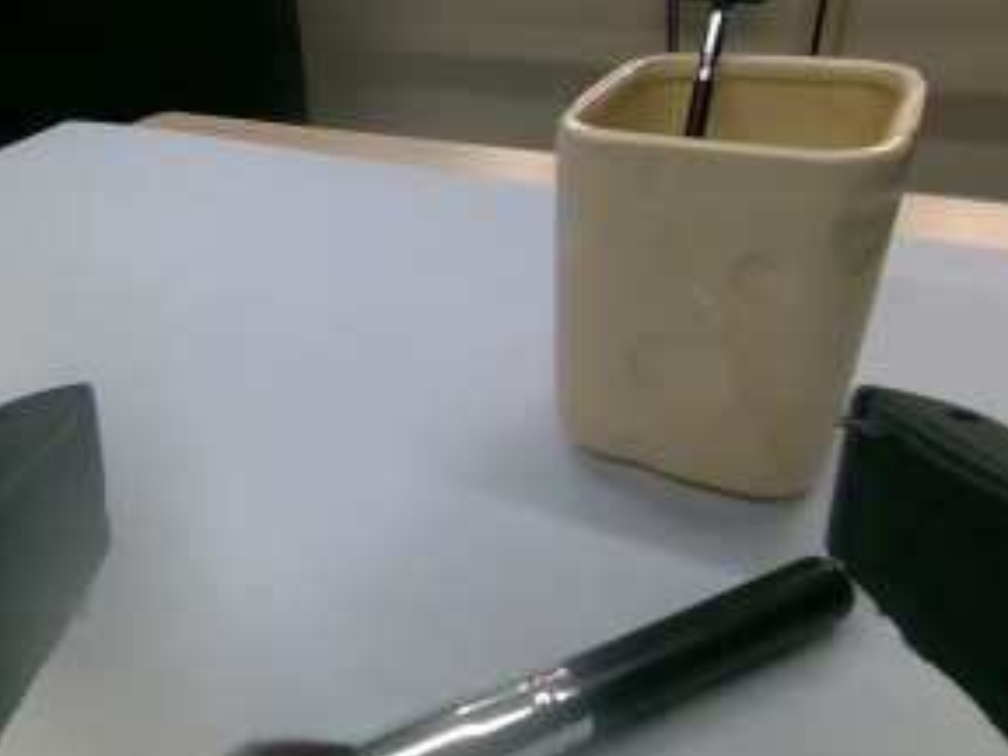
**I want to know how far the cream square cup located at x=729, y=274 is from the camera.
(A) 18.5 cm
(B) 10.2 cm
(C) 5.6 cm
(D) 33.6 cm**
A

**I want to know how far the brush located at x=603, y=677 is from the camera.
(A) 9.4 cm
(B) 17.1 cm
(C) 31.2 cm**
B

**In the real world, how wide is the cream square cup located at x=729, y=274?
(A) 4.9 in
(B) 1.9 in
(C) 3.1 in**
C

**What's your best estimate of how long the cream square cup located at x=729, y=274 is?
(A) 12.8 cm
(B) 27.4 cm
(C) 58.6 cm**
A

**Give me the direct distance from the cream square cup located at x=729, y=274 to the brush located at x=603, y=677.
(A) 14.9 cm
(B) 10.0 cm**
B

